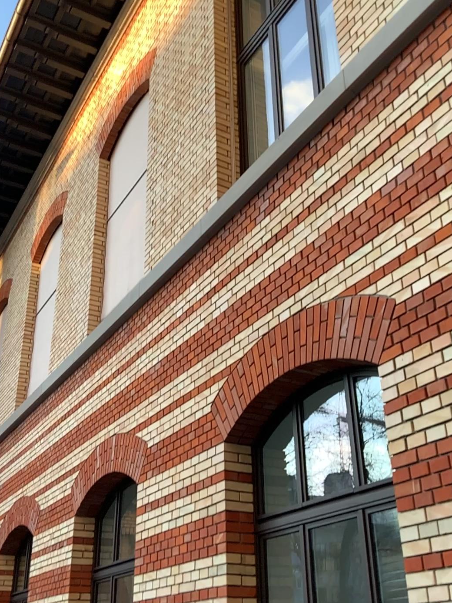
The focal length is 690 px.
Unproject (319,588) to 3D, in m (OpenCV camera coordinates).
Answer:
(0.57, 1.74, 4.13)

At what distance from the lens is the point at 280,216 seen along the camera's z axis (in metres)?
4.96

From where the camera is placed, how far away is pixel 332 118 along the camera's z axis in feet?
15.2

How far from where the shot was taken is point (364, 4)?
183 inches

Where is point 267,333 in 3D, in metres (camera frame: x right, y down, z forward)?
(0.29, 0.23, 4.87)

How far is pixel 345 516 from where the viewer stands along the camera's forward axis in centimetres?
407

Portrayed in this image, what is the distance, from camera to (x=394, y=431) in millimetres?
3576

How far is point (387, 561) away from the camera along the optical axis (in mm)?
3720

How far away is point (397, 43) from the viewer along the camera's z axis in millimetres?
4226

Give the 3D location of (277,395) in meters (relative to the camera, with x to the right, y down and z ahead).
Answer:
(0.35, 0.65, 4.73)

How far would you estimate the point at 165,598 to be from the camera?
487 centimetres

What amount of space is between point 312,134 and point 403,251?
55.7 inches

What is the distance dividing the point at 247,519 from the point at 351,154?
8.54 ft

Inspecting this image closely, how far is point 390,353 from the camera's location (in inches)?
146
